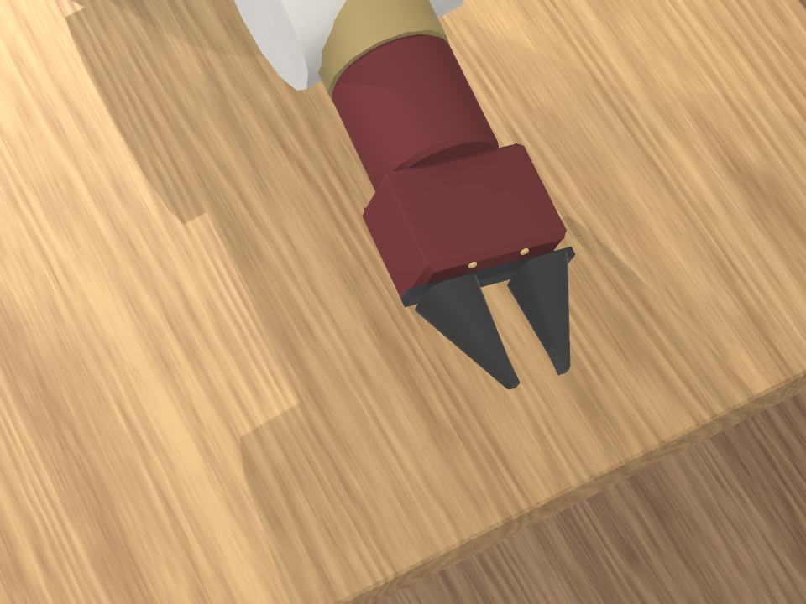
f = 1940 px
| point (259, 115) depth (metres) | 1.29 |
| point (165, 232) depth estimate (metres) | 1.25 |
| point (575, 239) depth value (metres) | 1.24 |
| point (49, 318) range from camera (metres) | 1.22 |
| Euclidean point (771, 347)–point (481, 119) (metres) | 0.25 |
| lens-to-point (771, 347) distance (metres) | 1.20 |
